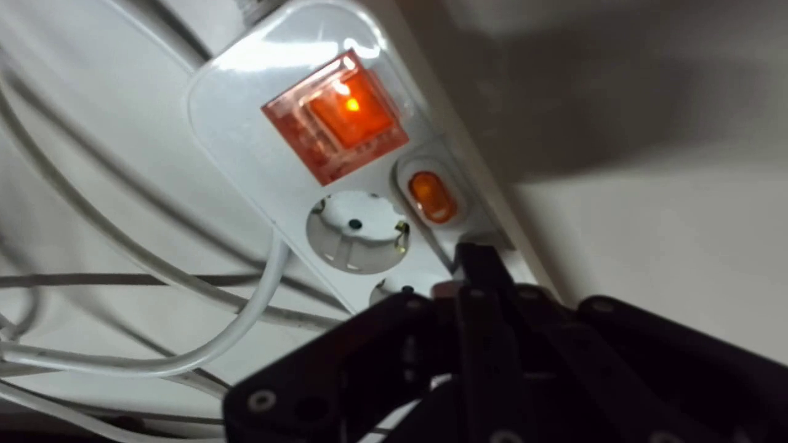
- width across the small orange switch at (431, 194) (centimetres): 1.2
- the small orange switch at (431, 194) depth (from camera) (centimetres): 15.9
